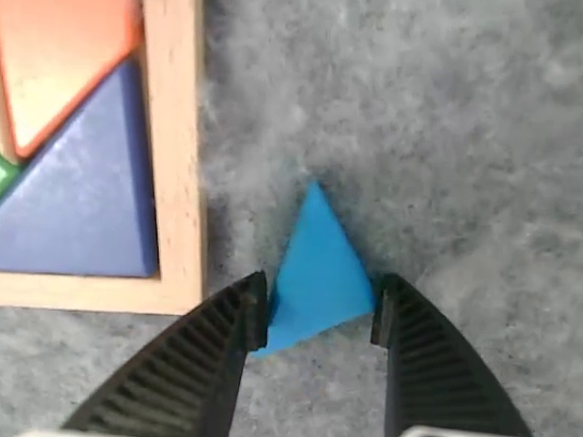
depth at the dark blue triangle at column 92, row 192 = 4.5 inches.
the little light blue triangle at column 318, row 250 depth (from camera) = 4.7 inches.
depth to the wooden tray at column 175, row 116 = 4.2 inches.
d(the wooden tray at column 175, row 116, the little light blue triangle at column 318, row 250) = 1.8 inches.
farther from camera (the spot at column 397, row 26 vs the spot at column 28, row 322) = The spot at column 28, row 322.
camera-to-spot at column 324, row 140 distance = 4.4 inches.
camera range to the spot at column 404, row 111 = 4.3 inches.
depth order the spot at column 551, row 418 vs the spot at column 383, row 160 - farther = The spot at column 551, row 418.
